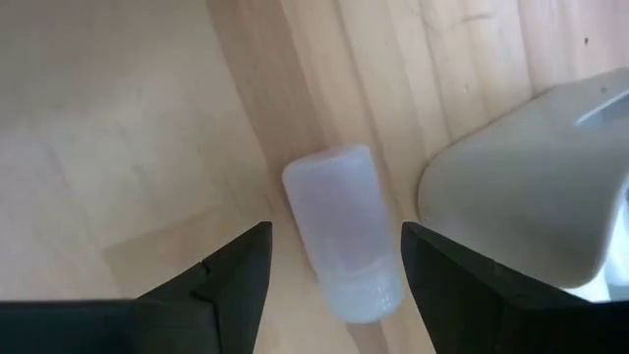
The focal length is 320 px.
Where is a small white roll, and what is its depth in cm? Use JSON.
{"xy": [338, 212], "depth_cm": 11.8}
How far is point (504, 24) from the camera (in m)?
0.154
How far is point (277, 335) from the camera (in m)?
0.136
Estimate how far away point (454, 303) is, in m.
0.075
